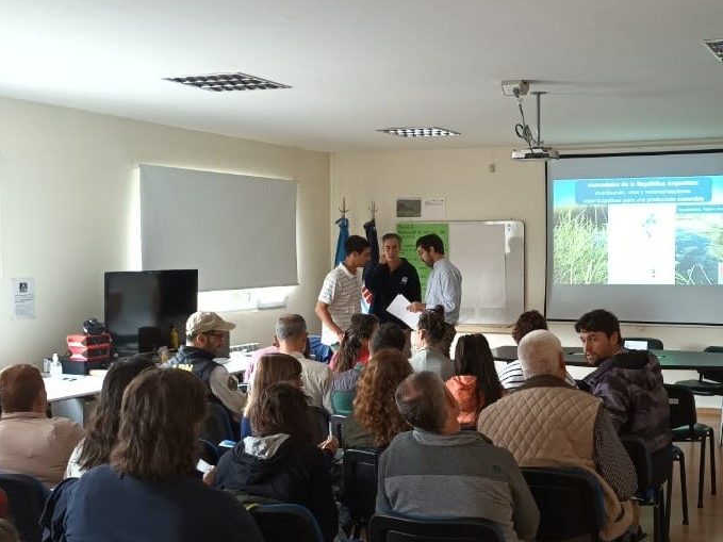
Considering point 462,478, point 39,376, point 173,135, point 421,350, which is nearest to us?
point 462,478

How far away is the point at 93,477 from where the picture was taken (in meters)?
2.32

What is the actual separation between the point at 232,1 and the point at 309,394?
203 centimetres

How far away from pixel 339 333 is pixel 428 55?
3.12m

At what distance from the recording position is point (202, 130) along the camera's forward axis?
885 centimetres

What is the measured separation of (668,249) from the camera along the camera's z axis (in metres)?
9.98

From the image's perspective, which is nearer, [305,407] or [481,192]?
[305,407]

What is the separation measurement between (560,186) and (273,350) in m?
5.62

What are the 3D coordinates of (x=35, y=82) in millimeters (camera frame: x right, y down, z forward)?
(-2093, -1211, 6180)

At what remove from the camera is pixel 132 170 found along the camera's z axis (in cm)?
804

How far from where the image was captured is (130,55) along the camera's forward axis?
212 inches

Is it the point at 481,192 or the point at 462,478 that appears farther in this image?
the point at 481,192

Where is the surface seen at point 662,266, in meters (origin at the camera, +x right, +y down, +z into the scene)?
(3.08, -0.04, 10.01)

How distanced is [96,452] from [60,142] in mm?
4715

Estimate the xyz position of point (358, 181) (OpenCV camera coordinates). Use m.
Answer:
(-0.04, -1.03, 11.17)

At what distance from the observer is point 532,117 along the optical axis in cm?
813

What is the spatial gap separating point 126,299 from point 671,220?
5622 mm

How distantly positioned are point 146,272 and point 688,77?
418 cm

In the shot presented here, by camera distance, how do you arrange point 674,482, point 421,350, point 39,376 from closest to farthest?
point 39,376, point 421,350, point 674,482

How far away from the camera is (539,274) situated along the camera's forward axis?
1048cm

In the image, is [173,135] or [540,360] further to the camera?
[173,135]

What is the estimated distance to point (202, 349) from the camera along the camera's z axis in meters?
5.10

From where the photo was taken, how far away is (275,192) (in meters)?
10.1
